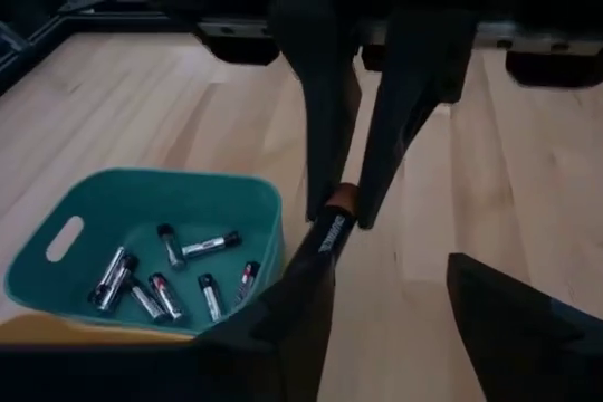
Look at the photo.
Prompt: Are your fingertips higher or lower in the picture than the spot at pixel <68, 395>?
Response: higher

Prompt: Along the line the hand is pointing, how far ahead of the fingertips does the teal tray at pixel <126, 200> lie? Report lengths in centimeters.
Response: about 16.0 centimeters

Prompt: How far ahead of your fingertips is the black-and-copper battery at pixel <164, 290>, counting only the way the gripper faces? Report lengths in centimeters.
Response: about 11.9 centimeters

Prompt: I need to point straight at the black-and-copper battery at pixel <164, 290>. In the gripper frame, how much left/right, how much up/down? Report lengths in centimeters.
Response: left 14.5 centimeters, down 8.7 centimeters

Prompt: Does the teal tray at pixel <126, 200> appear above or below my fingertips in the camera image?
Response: above

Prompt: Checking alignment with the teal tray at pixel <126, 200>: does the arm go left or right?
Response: left

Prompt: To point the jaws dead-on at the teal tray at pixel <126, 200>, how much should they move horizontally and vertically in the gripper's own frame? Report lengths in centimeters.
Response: left 18.6 centimeters, down 3.5 centimeters

